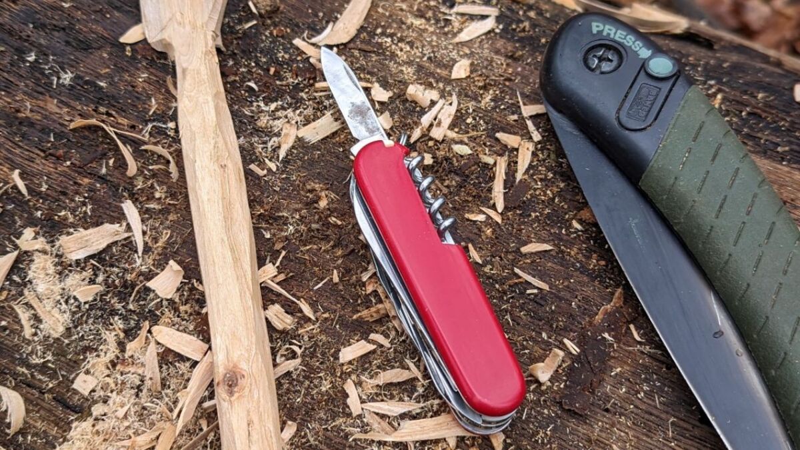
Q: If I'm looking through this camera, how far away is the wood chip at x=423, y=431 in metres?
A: About 0.257 m.
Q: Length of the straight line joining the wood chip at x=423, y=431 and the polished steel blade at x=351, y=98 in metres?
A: About 0.104 m.
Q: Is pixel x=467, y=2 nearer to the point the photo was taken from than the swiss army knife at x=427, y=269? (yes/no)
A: No.
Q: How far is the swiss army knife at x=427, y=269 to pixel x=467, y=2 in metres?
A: About 0.099 m.
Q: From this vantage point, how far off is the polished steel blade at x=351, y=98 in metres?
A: About 0.277 m.
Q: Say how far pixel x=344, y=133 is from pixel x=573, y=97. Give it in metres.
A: About 0.073 m.
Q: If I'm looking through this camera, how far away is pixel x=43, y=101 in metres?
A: About 0.275 m.
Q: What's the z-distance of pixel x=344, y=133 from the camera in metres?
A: About 0.281 m.
